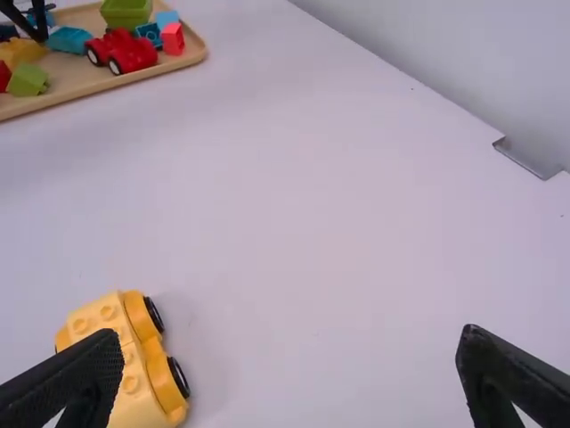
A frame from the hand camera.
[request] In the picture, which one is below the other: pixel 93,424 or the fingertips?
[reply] In the picture, pixel 93,424 is below the fingertips.
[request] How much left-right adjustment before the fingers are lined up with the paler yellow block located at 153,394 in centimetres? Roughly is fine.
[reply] I'd say 7 centimeters to the left.
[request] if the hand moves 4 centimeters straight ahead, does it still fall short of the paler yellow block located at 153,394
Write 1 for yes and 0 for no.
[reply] 1
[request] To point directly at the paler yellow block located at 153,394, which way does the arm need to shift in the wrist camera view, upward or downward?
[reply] Go down.
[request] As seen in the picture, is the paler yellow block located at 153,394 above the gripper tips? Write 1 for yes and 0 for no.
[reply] 0.
